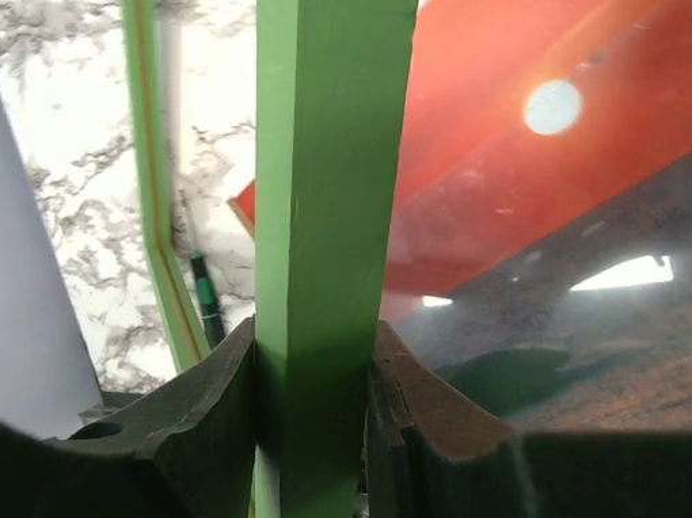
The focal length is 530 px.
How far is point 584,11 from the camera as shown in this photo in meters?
0.23

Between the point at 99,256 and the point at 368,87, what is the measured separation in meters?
0.47

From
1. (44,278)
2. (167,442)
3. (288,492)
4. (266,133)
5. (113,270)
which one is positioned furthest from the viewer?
(44,278)

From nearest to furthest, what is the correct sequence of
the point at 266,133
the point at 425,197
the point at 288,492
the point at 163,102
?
the point at 266,133 < the point at 288,492 < the point at 425,197 < the point at 163,102

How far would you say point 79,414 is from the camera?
0.59 m

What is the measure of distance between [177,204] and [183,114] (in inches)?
2.77

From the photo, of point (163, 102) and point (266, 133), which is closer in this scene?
point (266, 133)

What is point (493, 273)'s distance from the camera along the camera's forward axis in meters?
0.29

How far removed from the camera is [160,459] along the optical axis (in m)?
0.06

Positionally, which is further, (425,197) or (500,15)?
(425,197)

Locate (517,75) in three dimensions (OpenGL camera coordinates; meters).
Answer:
(0.082, 0.088, -0.255)

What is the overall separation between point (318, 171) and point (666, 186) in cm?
20.8

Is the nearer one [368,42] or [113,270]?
[368,42]

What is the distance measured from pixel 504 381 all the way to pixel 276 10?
0.27 m

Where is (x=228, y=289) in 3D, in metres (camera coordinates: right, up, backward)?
(-0.091, -0.024, -0.410)

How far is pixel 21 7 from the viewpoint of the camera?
0.45 metres

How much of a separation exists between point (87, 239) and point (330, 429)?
0.45 metres

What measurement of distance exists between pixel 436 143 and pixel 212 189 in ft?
0.59

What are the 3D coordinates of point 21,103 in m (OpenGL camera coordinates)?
(-0.303, 0.145, -0.490)

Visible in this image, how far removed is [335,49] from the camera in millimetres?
83

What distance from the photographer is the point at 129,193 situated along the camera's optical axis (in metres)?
0.44

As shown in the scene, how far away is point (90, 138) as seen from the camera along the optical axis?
0.45 meters

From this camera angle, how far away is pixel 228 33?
342mm
